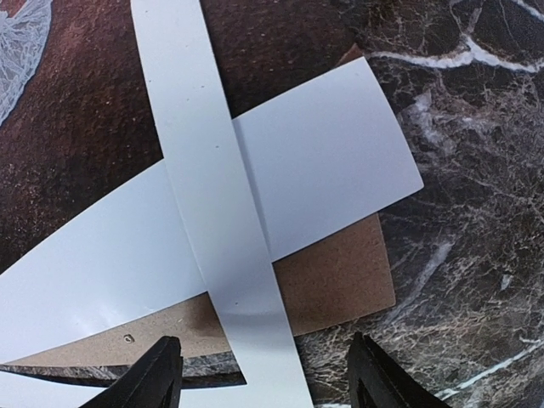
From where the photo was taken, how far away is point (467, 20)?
8.4 cm

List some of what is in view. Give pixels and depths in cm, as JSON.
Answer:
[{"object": "brown board", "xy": [340, 281], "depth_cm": 9.9}]

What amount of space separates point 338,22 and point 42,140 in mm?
125

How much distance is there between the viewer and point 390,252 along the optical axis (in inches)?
4.01

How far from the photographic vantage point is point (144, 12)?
88mm

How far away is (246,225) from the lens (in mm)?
97

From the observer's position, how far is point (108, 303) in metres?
0.11

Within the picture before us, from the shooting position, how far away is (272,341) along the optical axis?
105mm

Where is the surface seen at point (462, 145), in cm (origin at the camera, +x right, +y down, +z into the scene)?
(7.7, -2.2, 9.3)

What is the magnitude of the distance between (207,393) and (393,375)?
92mm

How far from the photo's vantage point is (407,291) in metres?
0.10

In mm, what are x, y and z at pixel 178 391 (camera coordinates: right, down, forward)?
(-31, 68, 87)

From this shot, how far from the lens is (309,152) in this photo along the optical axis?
9.2cm

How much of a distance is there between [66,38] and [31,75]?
0.080ft
